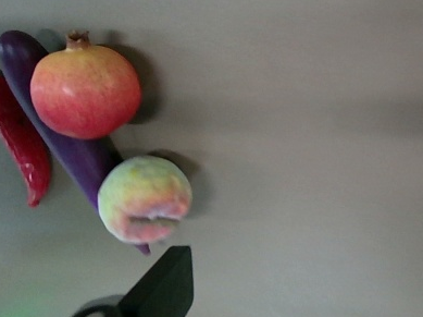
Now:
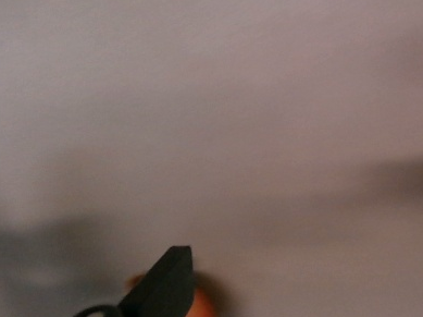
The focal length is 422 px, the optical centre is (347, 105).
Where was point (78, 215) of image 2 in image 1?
out of view
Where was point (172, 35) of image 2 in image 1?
out of view
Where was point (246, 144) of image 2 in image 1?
out of view
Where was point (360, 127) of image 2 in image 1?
out of view
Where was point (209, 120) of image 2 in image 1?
out of view
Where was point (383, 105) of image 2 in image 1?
out of view
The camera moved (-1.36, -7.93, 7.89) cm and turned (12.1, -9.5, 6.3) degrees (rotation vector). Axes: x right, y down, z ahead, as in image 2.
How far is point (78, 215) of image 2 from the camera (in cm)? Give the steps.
Same point in image 1: out of view, so can't triangulate
Estimated depth ≈ 33.1 cm
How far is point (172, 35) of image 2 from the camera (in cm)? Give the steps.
Same point in image 1: out of view, so can't triangulate
Estimated depth ≈ 27.1 cm
